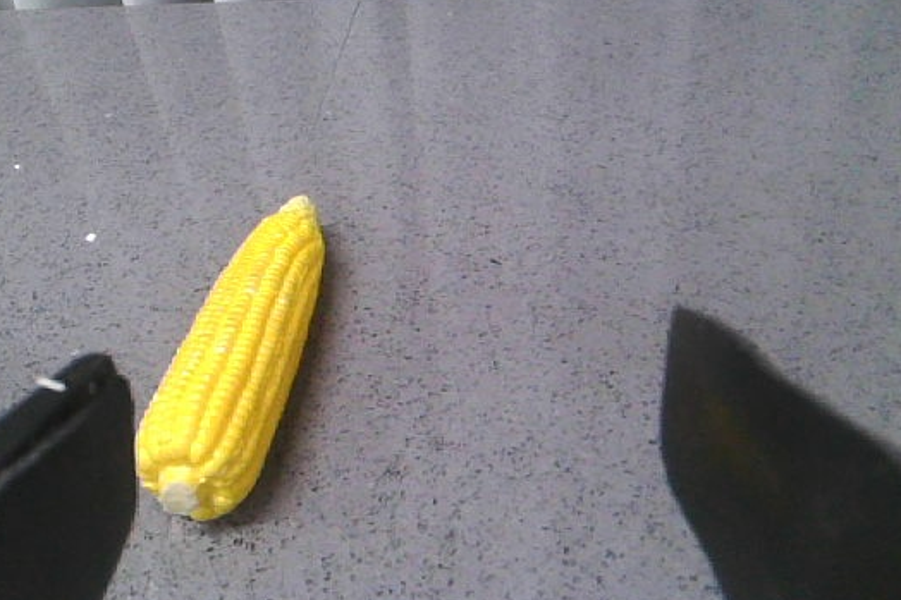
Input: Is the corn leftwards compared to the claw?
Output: Yes
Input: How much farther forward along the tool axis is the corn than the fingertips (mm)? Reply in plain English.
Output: Estimated 189 millimeters.
